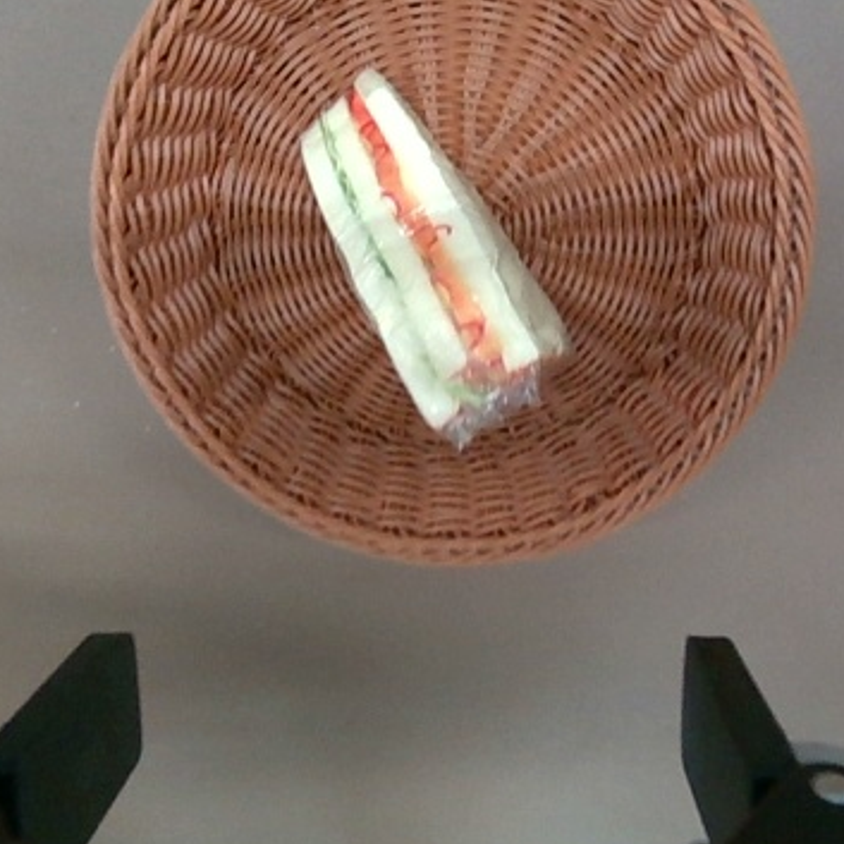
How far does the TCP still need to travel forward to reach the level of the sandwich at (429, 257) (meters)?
0.182

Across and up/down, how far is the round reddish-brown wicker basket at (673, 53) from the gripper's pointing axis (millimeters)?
right: 89, up: 136

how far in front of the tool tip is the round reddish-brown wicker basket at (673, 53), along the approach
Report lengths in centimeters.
23.7

